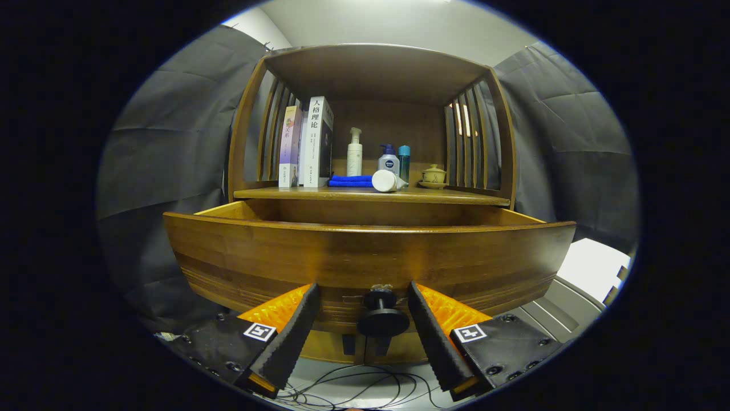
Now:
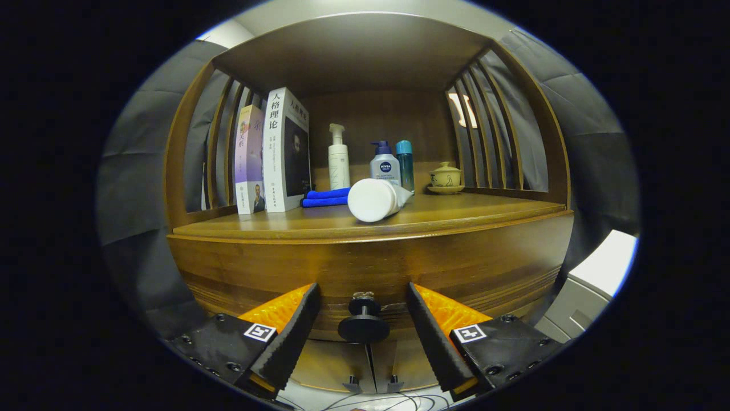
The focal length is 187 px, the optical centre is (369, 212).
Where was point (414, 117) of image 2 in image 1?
[416, 126]
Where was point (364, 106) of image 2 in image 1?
[378, 114]
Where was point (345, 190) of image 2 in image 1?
[361, 177]
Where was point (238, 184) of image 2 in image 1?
[282, 164]
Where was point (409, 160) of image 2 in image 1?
[407, 160]
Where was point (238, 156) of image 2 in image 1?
[283, 144]
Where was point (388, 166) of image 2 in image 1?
[391, 164]
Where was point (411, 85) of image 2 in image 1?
[417, 100]
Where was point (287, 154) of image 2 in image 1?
[321, 147]
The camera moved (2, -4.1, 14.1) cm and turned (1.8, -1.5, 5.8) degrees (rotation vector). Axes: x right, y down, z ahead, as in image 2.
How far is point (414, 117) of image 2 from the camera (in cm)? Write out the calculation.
Same point in image 1: (416, 126)
Lens distortion: too large to triangulate
Depth by eye ~ 46.1 cm
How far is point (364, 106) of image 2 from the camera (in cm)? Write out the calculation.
Same point in image 1: (378, 114)
Lens distortion: too large to triangulate
Depth by eye ~ 45.3 cm
